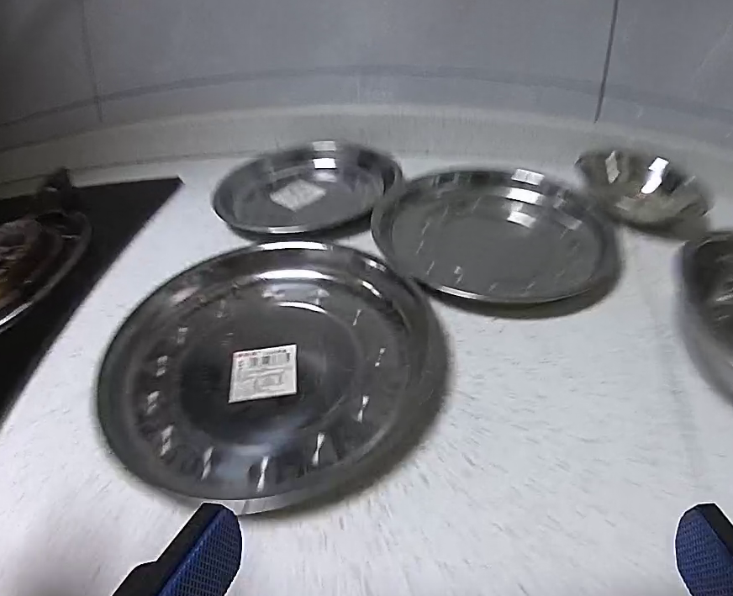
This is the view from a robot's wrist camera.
What is the direct line distance between the spot at pixel (182, 213) and the spot at pixel (87, 203) (mm)? 143
The spot at pixel (87, 203): more than 380 millimetres from the lens or not? Yes.
Which is more close to camera, the spot at pixel (182, 213) or the spot at pixel (103, 144)? spot at pixel (182, 213)
Is the spot at pixel (302, 442) less than 400 millimetres away from where the picture was taken? Yes.
